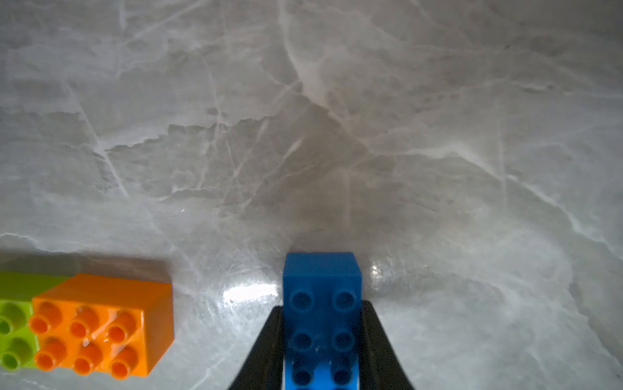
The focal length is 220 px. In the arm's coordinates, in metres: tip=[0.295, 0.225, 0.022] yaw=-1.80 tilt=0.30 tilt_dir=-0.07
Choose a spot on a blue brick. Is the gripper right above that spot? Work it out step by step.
Blue brick: pixel (321, 277)
Going straight down, the gripper lands at: (311, 319)
Gap right in the picture: about 0.004 m
Gap up in the picture: about 0.022 m
Picture right, in the arm's axes = (cos(yaw), sin(yaw)) = (cos(-1.80), sin(-1.80)) = (-0.227, -0.974)
Picture up, in the arm's axes = (-sin(yaw), cos(yaw)) = (0.974, -0.227)
Move = gap right * picture right + gap up * picture up = 0.004 * (-0.227, -0.974) + 0.022 * (0.974, -0.227) = (0.021, -0.009) m
New position = tip + move = (0.295, 0.225) + (0.021, -0.009) = (0.316, 0.216) m
Length of the move = sqrt(0.021^2 + (-0.009)^2) = 0.023 m
Lined up (within 0.02 m)? 0.023 >= 0.02, so no
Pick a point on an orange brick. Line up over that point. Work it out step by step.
Orange brick: pixel (100, 321)
Going straight down, the gripper lands at: (311, 319)
Gap right in the picture: about -0.089 m
Gap up in the picture: about 0.000 m
Picture right, in the arm's axes = (cos(yaw), sin(yaw)) = (cos(-1.80), sin(-1.80)) = (-0.227, -0.974)
Picture up, in the arm's axes = (-sin(yaw), cos(yaw)) = (0.974, -0.227)
Move = gap right * picture right + gap up * picture up = -0.089 * (-0.227, -0.974) + 0.000 * (0.974, -0.227) = (0.020, 0.087) m
New position = tip + move = (0.295, 0.225) + (0.020, 0.087) = (0.315, 0.312) m
Length of the move = sqrt(0.020^2 + 0.087^2) = 0.089 m
Lined up already (within 0.02 m)? 0.089 >= 0.02, so no
